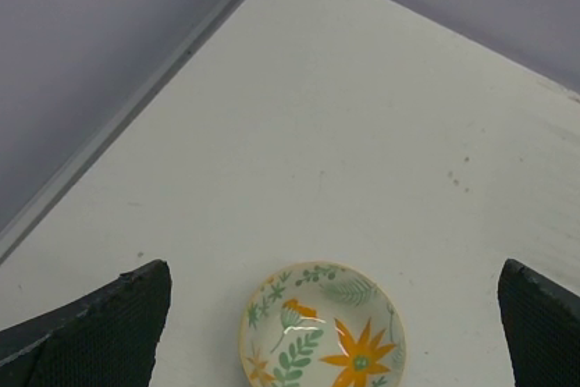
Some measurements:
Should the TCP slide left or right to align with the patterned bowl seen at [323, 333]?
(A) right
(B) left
B
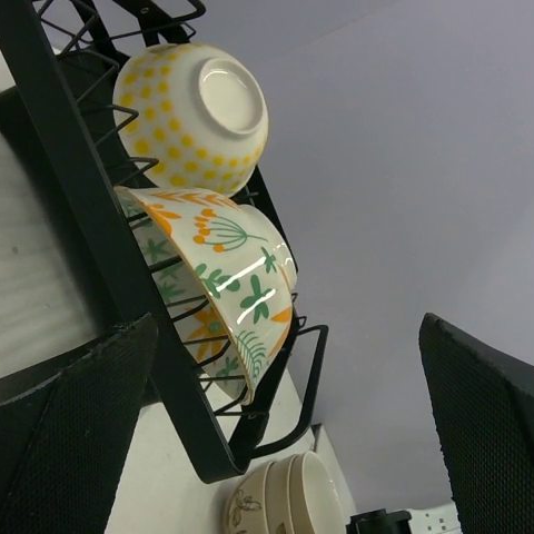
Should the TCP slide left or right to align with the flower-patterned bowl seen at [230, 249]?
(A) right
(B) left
B
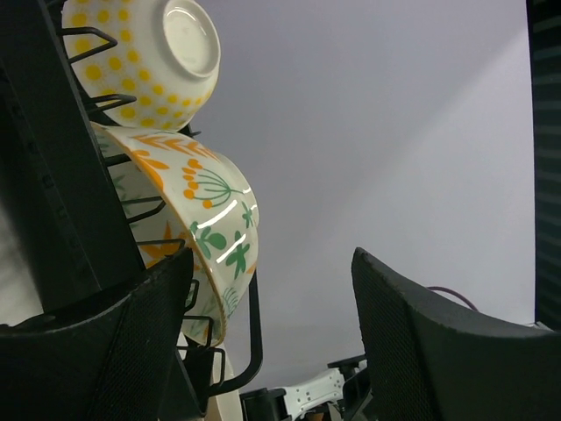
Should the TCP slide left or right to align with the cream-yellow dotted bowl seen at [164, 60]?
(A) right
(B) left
B
